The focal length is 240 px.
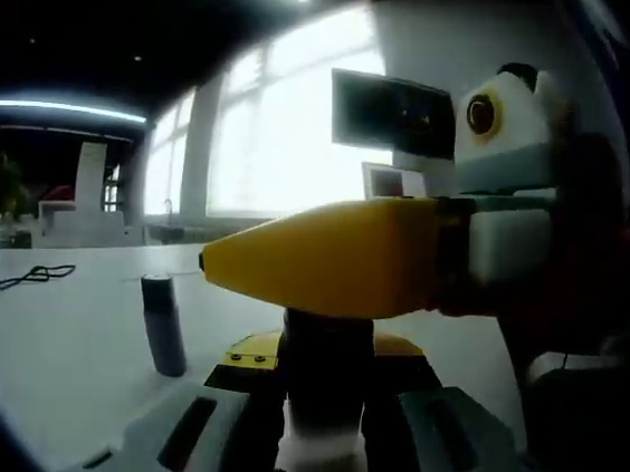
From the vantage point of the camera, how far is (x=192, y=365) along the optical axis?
157mm

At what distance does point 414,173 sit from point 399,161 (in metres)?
0.127

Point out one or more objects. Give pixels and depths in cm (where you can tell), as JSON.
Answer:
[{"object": "dark cosmetic bottle", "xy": [325, 358], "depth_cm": 8.1}, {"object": "dark screen", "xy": [390, 113], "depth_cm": 89.9}, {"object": "white table", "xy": [49, 353]}]

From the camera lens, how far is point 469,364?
0.504 feet

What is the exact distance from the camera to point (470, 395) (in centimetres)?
11.3

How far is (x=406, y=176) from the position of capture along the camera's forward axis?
103.1 cm

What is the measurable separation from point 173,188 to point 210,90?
4.223ft

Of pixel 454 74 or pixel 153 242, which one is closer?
pixel 454 74

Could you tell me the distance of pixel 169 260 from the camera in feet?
2.042

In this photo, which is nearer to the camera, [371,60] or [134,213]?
[371,60]

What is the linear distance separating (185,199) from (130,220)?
2.297 meters

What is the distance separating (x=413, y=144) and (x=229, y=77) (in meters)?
2.239

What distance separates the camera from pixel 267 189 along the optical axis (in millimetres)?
1736

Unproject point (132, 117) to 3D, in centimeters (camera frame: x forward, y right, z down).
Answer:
(257.6, -290.0, -188.2)

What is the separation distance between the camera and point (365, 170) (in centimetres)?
95.9

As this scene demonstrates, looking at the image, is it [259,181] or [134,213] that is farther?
[134,213]

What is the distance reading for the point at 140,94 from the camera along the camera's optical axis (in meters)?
2.367

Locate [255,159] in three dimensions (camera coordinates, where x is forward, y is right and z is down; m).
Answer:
(1.811, -0.483, -0.623)
